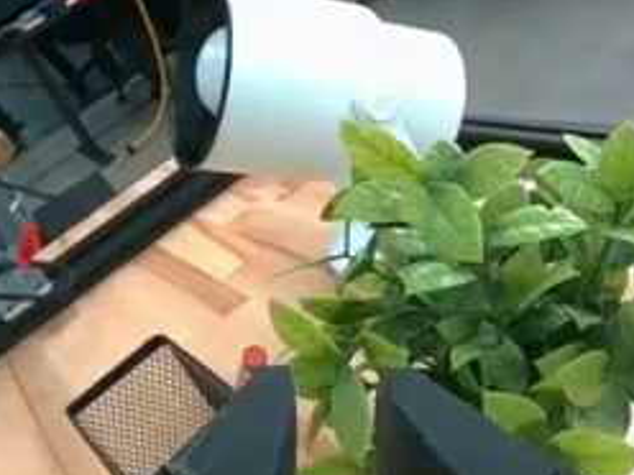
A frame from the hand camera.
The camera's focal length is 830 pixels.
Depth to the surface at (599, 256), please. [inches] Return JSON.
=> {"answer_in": 9.4}
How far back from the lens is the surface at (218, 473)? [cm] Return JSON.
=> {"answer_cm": 7.3}
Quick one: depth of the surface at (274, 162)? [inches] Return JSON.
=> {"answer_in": 18.4}
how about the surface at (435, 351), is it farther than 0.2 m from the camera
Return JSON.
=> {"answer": true}
